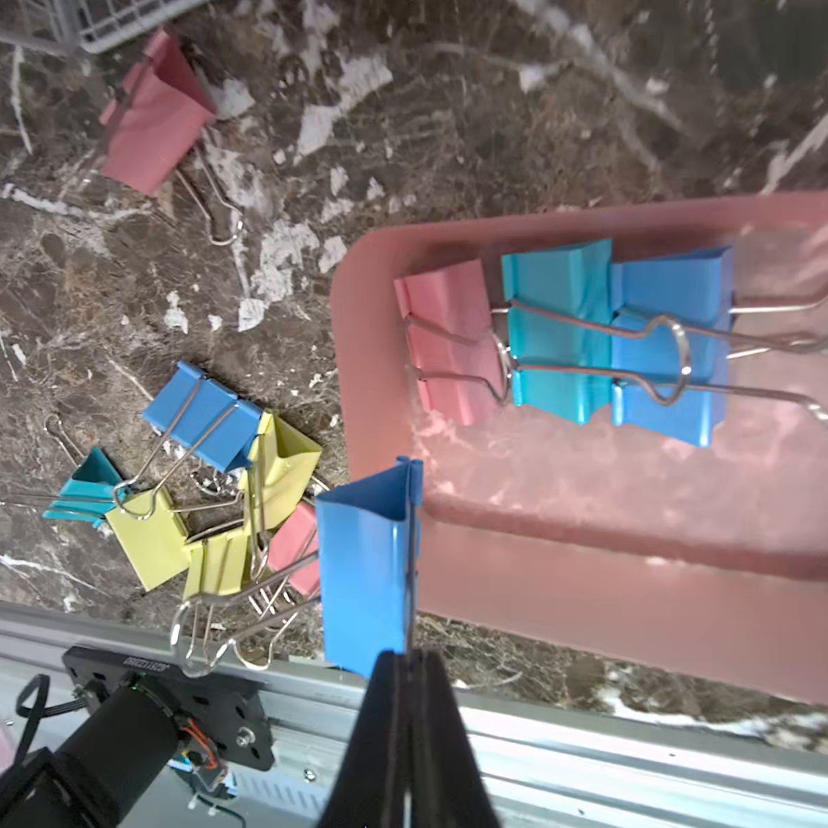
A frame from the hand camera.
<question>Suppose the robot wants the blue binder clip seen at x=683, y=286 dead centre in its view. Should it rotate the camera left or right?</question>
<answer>right</answer>
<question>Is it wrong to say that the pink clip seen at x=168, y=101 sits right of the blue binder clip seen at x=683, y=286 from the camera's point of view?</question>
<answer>yes</answer>
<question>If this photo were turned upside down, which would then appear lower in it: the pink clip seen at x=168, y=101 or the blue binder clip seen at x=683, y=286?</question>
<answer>the pink clip</answer>
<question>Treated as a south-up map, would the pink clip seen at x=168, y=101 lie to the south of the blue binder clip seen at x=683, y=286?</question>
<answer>yes</answer>
